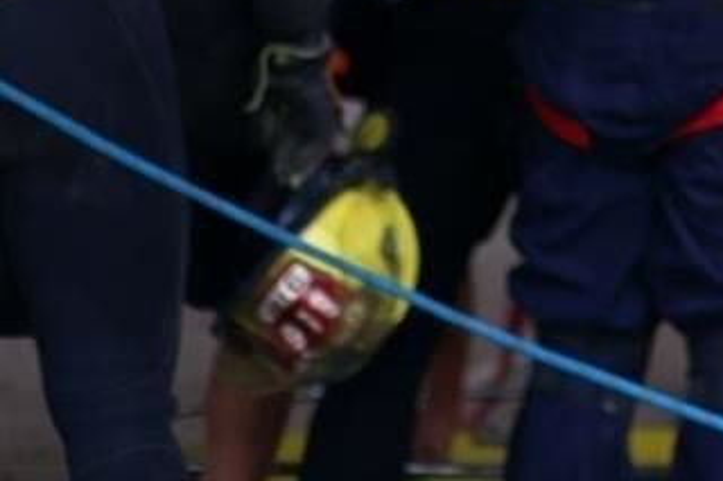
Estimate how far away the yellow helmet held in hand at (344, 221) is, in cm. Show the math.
Edge pixels: (387, 121), (220, 329)
Actual size ≈ 34.4 cm
Apparent size = √((387 − 220)² + (329 − 121)²) = 267 px
Focal length ≈ 8050 px
Depth = focal length × actual size / apparent size = 8050 × 34.4 / 267 = 1037.2 cm
